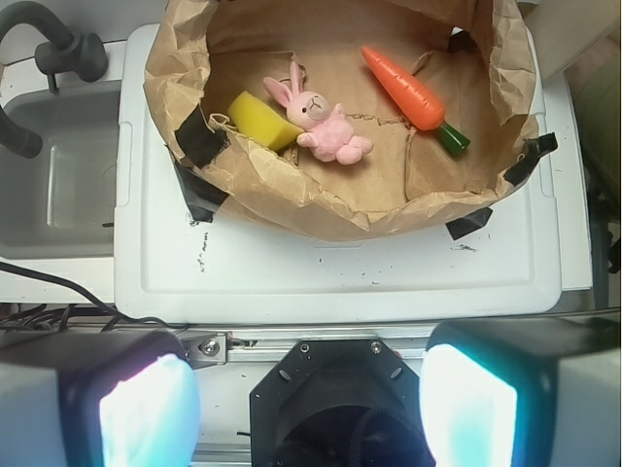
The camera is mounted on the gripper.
From the spot at x=238, y=16 to the white counter at pixel x=340, y=273 it is 24.4cm.
The difference in camera distance, the spot at x=246, y=120 minus the spot at x=183, y=105, is 8.5cm.
The z-distance from the camera to the white counter at pixel x=340, y=273 is 28.8cm.
Looking through the camera, the spot at x=136, y=225 is about 29.7cm away.
The spot at x=111, y=43 sits deeper in the scene than the spot at x=319, y=350, by 5.1cm.
For the spot at x=187, y=105 versus the spot at x=238, y=16, closer to the camera is the spot at x=187, y=105.
